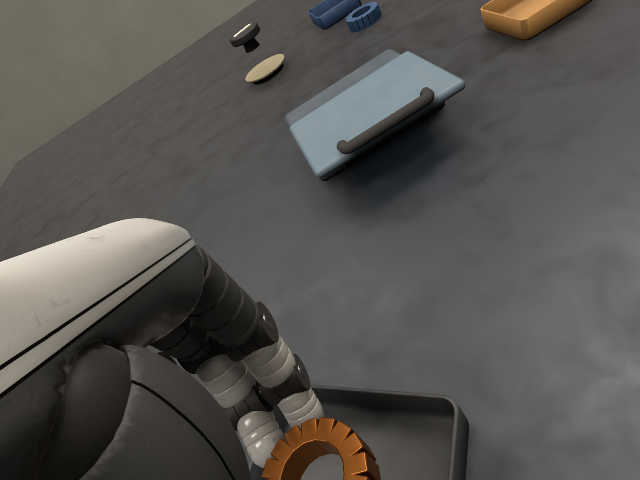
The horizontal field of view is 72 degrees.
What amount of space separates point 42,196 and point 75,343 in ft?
4.116

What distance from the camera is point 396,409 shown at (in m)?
0.308

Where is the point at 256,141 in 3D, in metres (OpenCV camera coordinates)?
(-0.106, -0.165, 0.740)

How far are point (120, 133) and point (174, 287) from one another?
121.0 cm

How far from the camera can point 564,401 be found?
0.268 m

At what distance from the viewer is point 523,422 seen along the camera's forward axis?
10.68 inches

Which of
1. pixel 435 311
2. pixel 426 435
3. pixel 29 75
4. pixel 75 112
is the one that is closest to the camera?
pixel 426 435

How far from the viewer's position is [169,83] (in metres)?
1.320

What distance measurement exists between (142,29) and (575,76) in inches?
138.34

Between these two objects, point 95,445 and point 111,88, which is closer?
point 95,445

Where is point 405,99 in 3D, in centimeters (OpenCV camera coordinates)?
(9.2, -15.0, 47.4)

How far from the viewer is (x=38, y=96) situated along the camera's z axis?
3346 mm

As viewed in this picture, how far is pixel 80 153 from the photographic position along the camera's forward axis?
1.261 meters

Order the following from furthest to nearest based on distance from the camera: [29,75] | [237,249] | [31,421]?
[29,75], [237,249], [31,421]

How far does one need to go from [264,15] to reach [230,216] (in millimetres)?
962

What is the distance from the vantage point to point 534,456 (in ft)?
0.843

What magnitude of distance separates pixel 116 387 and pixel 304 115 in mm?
543

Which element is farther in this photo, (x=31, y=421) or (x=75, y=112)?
(x=75, y=112)

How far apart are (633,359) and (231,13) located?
12.110 ft

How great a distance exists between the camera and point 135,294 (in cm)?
11.6

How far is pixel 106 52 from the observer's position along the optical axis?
3301mm

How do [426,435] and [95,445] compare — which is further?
[426,435]

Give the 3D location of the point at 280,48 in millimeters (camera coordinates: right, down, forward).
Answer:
(-92, -445, 1028)
